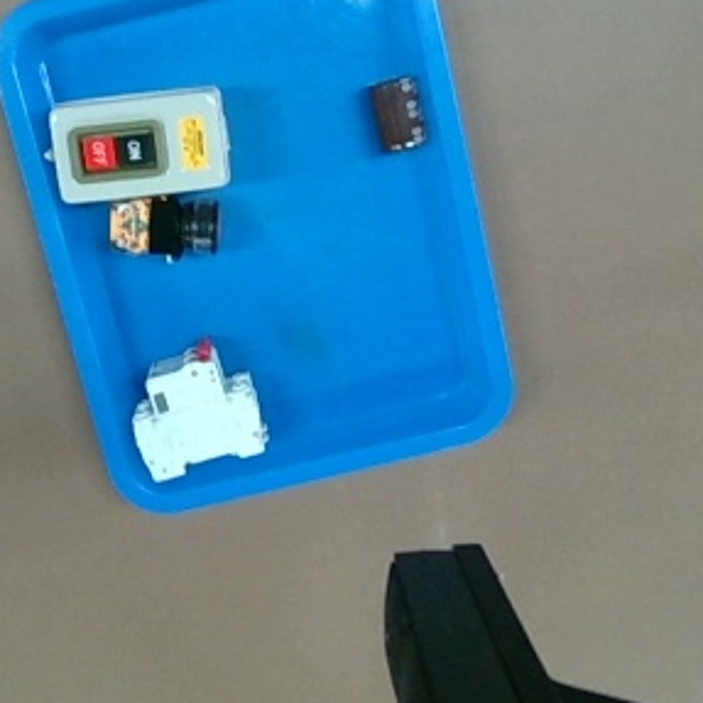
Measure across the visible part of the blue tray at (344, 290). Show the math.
Real size ≈ 26.3 cm
Opposite edges: (51, 270), (469, 166)
Size in pixels = sqrt((469 - 51)^2 + (270 - 166)^2) = 431 px
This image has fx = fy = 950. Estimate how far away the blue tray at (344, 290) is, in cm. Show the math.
Distance from the camera = focal length * real size / size in pixels = 950 * 26.3 / 431 = 58.0 cm
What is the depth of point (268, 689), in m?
0.68
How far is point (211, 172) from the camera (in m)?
0.55
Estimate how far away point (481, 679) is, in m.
0.15
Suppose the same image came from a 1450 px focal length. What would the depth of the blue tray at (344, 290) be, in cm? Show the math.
Distance from the camera = focal length * real size / size in pixels = 1450 * 26.3 / 431 = 88.5 cm
